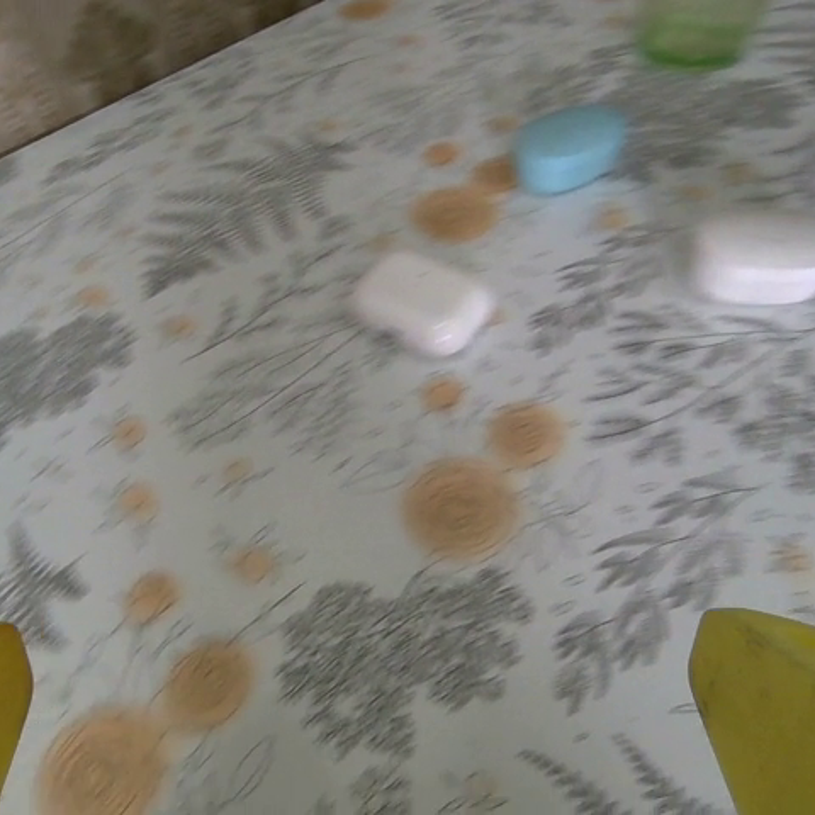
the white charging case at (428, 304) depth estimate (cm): 28.2
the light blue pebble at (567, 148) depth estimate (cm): 33.1
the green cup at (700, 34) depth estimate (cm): 38.3
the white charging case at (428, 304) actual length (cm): 5.6
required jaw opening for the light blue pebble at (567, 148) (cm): 5.8
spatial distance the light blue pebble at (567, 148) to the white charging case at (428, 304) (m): 0.125
